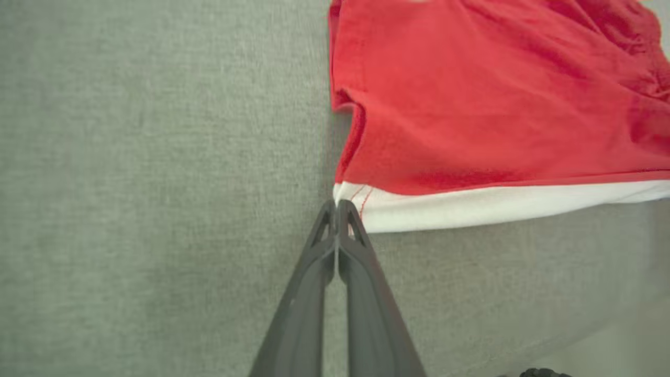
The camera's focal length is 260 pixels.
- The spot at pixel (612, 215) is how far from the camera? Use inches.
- 7 in, roughly.
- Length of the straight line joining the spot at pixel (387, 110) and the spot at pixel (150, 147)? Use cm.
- roughly 11 cm
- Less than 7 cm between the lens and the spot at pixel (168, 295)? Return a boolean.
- False
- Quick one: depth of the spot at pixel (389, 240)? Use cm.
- I'd estimate 12 cm.
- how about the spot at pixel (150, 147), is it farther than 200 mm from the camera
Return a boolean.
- False
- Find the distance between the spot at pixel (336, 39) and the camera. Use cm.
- Looks like 14 cm.
